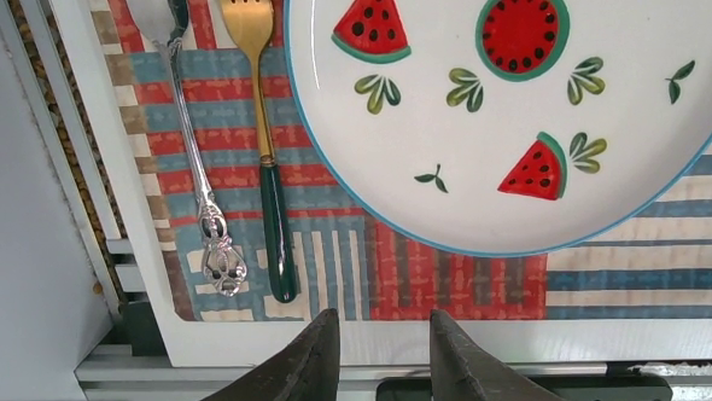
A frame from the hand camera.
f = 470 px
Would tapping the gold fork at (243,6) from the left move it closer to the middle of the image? yes
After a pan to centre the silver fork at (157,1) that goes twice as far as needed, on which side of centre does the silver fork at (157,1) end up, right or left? right
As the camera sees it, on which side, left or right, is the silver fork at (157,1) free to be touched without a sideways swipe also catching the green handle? left
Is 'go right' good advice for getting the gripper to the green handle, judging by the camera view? no
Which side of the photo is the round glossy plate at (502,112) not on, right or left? left
